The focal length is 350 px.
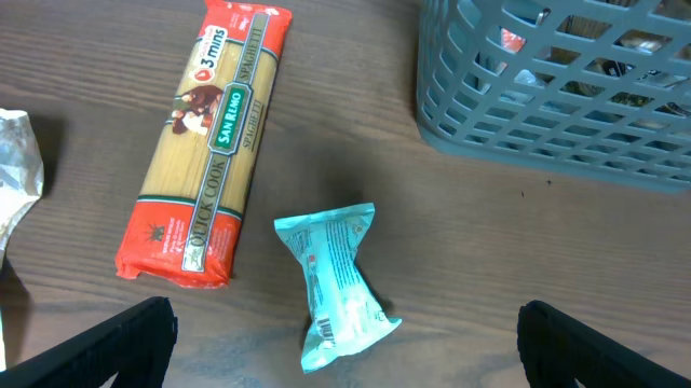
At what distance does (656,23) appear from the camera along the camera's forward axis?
0.18 m

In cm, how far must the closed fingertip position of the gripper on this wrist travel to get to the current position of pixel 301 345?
21.0

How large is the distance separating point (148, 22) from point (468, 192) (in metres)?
0.40

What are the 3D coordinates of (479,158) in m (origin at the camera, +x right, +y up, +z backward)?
(0.144, 0.039, -0.378)

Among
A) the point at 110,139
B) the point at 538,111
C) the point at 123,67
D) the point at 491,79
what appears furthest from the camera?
the point at 123,67

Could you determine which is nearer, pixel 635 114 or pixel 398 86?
pixel 635 114

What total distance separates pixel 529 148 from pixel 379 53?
0.20 metres

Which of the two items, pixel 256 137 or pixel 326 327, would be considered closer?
pixel 326 327

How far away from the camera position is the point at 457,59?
24.8cm

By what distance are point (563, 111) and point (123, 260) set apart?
35.7cm

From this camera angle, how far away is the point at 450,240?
33.7 cm

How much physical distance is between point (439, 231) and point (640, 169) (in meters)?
0.21

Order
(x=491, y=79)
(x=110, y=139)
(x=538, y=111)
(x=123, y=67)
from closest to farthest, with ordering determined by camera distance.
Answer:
(x=491, y=79) → (x=538, y=111) → (x=110, y=139) → (x=123, y=67)

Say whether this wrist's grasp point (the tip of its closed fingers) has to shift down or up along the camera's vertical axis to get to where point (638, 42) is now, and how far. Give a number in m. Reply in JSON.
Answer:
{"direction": "up", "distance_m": 0.122}

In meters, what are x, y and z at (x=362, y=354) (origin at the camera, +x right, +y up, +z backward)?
(0.013, -0.131, -0.286)

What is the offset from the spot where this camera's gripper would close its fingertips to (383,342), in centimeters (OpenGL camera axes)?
(3.2, -9.0, -19.7)

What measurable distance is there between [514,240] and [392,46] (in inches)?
10.42

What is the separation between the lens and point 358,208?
0.30m

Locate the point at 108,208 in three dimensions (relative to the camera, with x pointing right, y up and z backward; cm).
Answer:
(-20.9, -1.2, -30.4)

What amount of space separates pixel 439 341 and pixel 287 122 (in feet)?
0.83

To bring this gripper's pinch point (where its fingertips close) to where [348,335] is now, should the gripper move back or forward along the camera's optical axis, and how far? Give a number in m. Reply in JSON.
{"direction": "forward", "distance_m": 0.161}

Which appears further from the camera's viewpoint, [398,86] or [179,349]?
[398,86]

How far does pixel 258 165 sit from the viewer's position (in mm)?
340

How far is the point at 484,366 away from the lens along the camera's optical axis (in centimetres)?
29.5

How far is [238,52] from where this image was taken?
0.36m

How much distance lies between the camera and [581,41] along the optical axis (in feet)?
0.66

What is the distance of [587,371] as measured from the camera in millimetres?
68
